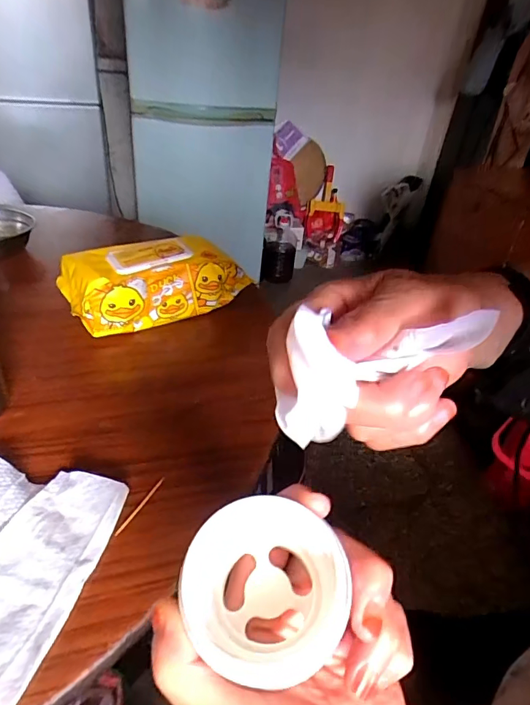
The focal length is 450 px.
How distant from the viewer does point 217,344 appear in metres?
0.523

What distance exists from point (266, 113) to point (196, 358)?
5.213 ft

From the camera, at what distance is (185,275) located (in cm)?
52.5

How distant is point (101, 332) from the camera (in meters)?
0.503

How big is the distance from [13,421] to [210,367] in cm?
19.1

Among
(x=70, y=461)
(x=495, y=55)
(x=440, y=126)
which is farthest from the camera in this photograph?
(x=440, y=126)

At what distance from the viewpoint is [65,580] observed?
28.7 centimetres

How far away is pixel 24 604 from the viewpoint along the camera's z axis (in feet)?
0.900

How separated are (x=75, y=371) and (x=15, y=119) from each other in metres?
1.871

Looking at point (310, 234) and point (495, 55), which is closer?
point (495, 55)

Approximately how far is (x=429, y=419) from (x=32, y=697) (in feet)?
0.832

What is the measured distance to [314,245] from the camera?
2.404m

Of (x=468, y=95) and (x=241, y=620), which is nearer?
(x=241, y=620)

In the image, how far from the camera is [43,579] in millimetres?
288

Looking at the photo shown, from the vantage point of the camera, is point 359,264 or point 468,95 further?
point 359,264

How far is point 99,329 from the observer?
19.73 inches

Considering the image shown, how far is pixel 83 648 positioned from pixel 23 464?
16.0 cm

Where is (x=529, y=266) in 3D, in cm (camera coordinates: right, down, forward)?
(74.3, -24.2, 127.6)

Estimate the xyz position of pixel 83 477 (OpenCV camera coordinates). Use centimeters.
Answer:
(-13.7, 9.4, 34.2)

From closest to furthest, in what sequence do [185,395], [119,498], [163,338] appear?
[119,498]
[185,395]
[163,338]

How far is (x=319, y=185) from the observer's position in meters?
2.454

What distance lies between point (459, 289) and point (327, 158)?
244.9 centimetres

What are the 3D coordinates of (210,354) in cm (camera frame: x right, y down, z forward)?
(-6.1, 0.2, 50.9)
